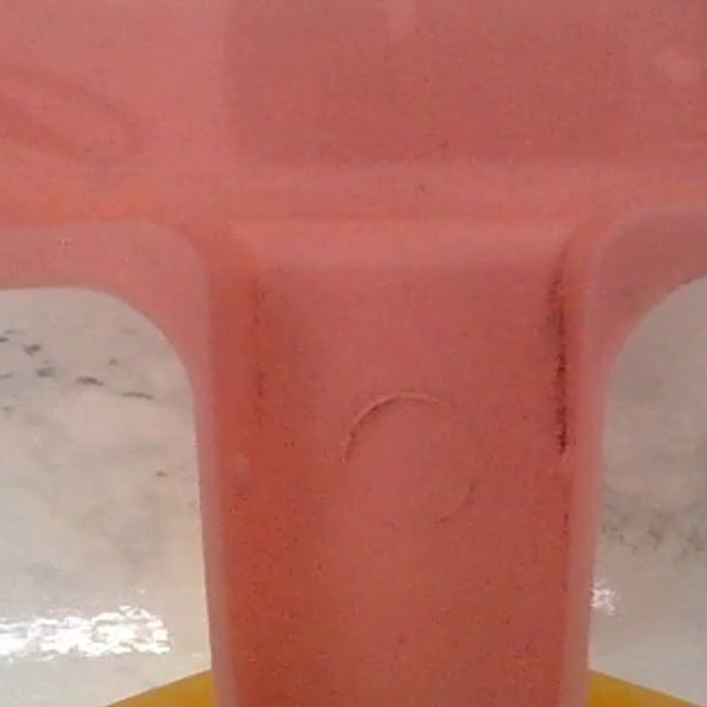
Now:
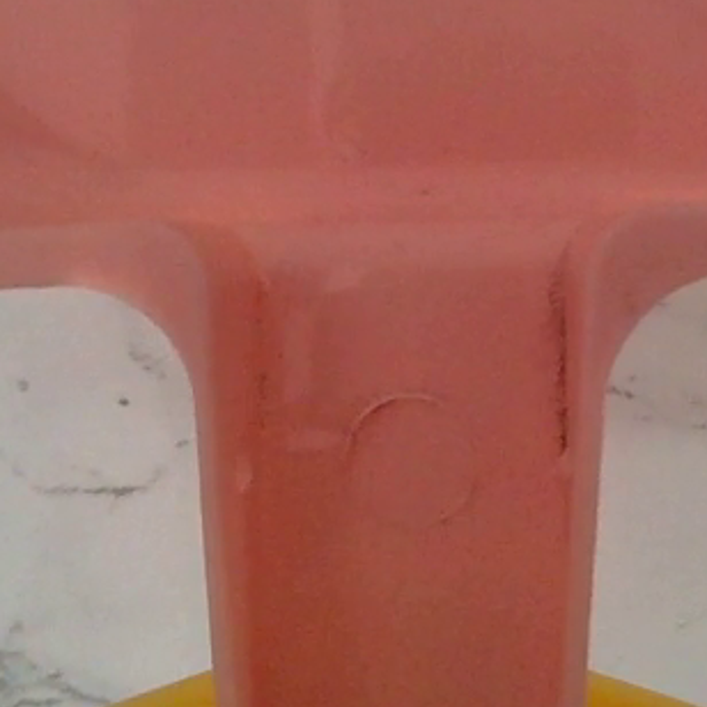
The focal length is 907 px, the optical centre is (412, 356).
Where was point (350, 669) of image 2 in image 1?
moved
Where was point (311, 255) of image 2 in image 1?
moved
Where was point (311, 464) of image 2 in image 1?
moved
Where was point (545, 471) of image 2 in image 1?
moved
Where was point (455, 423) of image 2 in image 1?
moved
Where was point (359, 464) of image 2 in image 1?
moved
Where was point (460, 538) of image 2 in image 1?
moved
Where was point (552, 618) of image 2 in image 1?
moved
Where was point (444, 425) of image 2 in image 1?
moved
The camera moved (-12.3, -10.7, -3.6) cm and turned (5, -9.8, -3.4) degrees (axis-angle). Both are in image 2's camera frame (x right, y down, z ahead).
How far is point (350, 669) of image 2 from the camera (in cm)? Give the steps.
In image 1: it moved, so can't triangulate
Estimated depth ≈ 6.4 cm
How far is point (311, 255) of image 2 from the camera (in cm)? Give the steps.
In image 1: it moved, so can't triangulate
Estimated depth ≈ 6.0 cm
